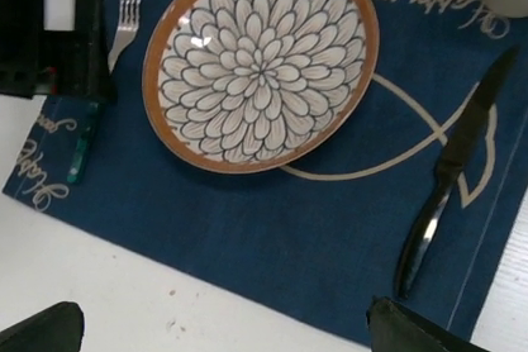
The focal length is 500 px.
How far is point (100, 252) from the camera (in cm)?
47.1
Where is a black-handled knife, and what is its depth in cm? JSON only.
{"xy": [462, 143], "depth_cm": 37.8}
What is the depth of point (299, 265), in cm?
40.4
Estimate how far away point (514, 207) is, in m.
0.360
